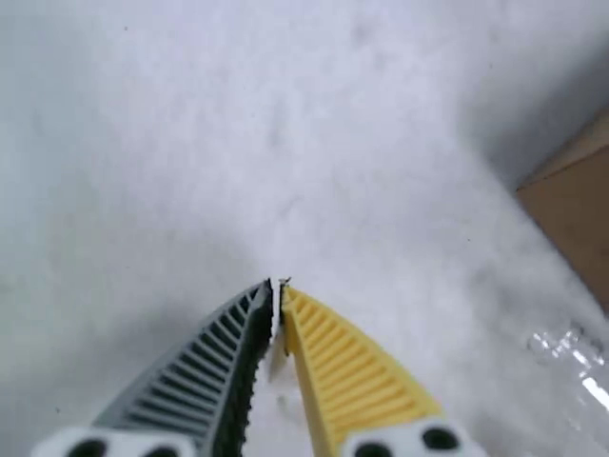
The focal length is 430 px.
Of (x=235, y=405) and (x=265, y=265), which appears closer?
(x=235, y=405)

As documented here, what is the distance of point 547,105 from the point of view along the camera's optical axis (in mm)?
180

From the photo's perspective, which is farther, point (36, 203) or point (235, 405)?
point (36, 203)

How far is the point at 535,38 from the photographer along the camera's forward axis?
0.186 metres

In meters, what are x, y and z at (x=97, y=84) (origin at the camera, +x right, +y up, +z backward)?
(-0.079, 0.056, -0.164)

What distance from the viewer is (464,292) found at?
0.529 ft

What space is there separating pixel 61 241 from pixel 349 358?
11.2 cm

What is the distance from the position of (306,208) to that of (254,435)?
3.19 inches

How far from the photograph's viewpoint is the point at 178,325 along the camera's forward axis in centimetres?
15.1

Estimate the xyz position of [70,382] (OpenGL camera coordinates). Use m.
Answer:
(-0.078, -0.050, -0.144)

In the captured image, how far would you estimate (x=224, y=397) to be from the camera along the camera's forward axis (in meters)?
0.087

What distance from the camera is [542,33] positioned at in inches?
7.34

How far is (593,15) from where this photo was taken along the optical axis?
191mm

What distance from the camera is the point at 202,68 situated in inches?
6.65

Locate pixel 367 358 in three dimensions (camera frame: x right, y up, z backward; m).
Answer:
(0.015, -0.029, -0.100)

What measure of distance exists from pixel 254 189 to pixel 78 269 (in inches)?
2.67

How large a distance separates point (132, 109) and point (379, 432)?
143 mm

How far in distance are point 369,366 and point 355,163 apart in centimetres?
9.0

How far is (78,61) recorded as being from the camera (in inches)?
6.52

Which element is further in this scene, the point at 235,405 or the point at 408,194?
the point at 408,194

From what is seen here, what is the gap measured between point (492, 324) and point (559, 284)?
0.103ft
